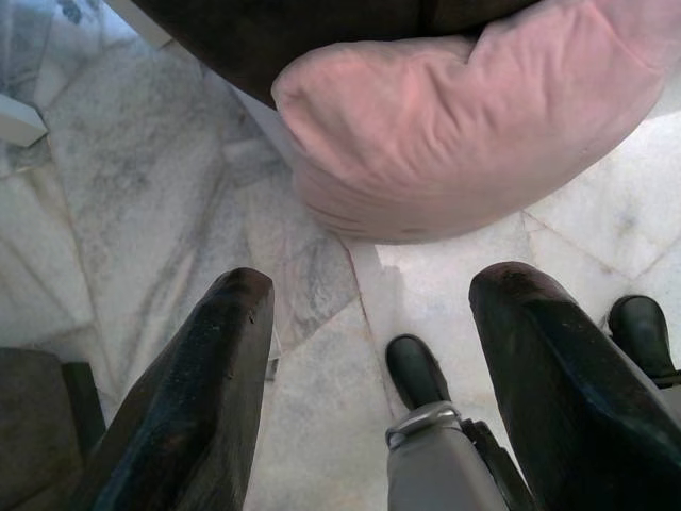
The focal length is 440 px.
Note to self: check how much farther the spot at (578, 267) is from the camera than the spot at (260, 76). In cm, please.
24.4

What's the distance from my viewpoint to the spot at (215, 289), in cm?
8.3

What distance separates the spot at (293, 339) from the spot at (260, 76), in cm?
40.3

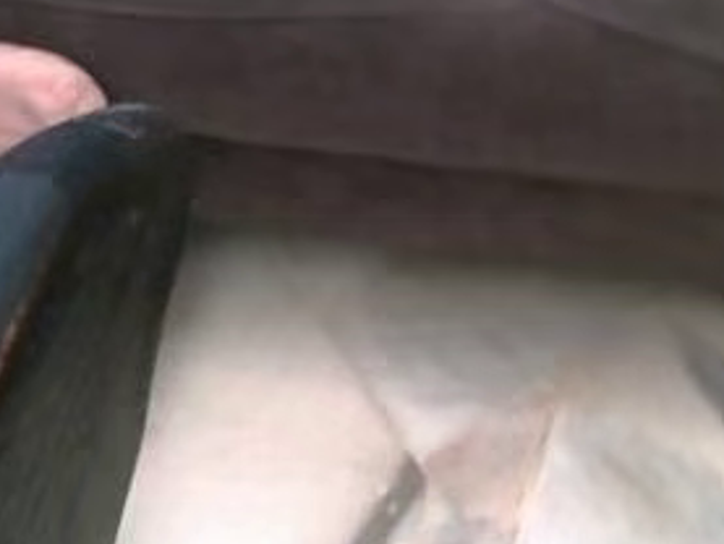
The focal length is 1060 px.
Note to self: check how much farther the spot at (429, 521) is from the camera than the spot at (14, 215). In cm, please.
75.9

What's the distance from my viewpoint to the spot at (466, 453), in cm?
86.0

What distance separates the spot at (652, 425) from the spot at (631, 461), in cm?
3.9

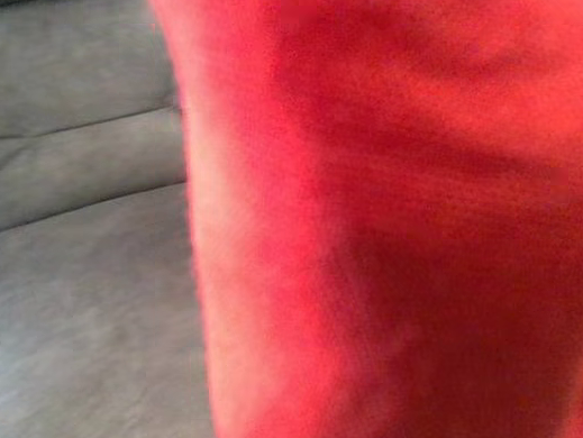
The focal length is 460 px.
Note to self: check how much farther the spot at (44, 162) is from the camera than the spot at (431, 49). In cm, please.
66.8

What's the distance from my viewpoint to the spot at (67, 189), in cm?
72.9

What distance separates the spot at (464, 256) from the spot at (24, 70), in cm?
78.0

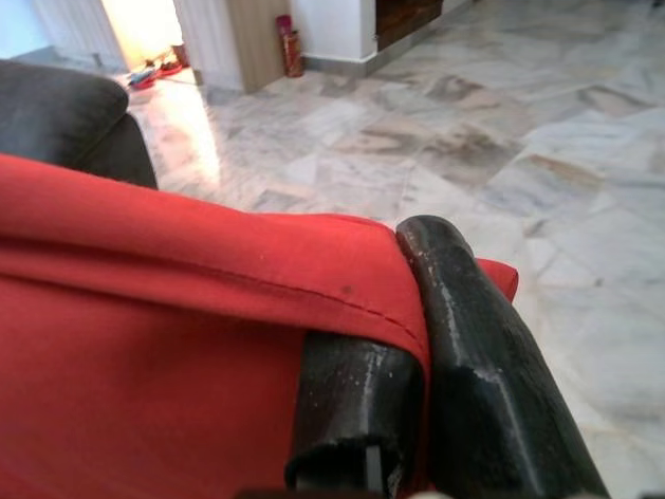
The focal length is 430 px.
Note to self: check how much farther the spot at (657, 363) is from the camera than the spot at (366, 241). In cm, please.
81.8

What's the distance from my viewpoint to the spot at (190, 326), in cm?
7.1

What distance separates the spot at (117, 128) from the spot at (52, 121), in cm?
12.3

